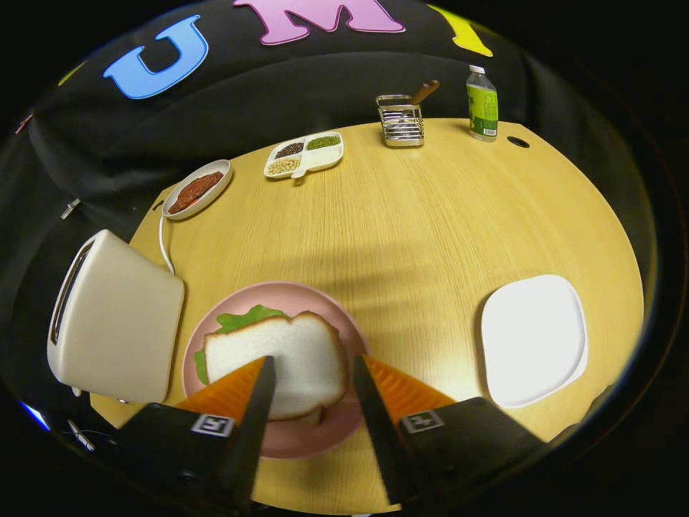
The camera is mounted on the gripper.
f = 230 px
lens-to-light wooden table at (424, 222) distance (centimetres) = 27
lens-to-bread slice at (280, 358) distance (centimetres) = 17
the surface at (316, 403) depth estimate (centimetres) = 14
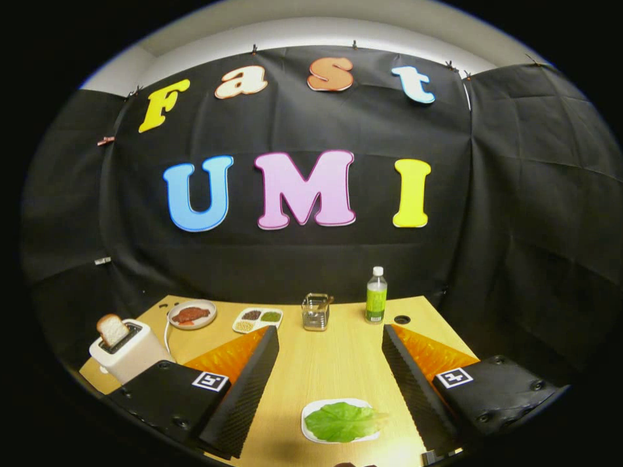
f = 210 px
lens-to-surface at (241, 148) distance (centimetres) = 72
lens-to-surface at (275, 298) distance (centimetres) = 81
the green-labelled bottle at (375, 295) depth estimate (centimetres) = 57
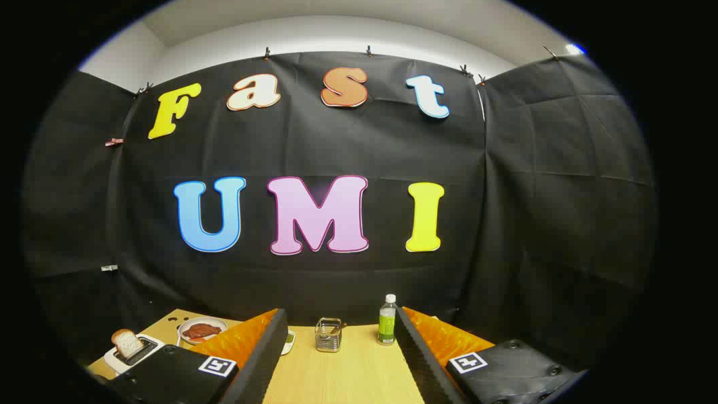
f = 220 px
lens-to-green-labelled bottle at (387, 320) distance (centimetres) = 54
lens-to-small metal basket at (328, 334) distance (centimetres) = 52
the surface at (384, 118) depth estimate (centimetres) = 83
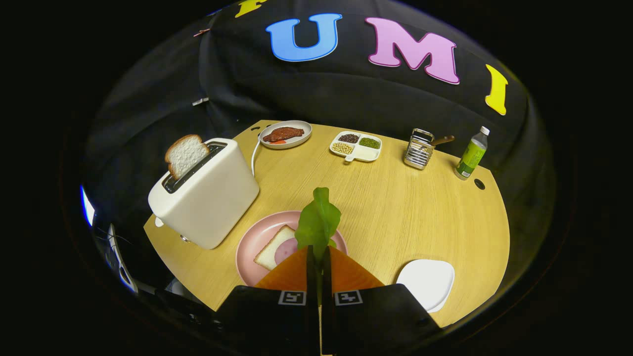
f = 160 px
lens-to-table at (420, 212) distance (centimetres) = 31
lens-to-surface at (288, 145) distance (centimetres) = 50
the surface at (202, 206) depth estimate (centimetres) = 22
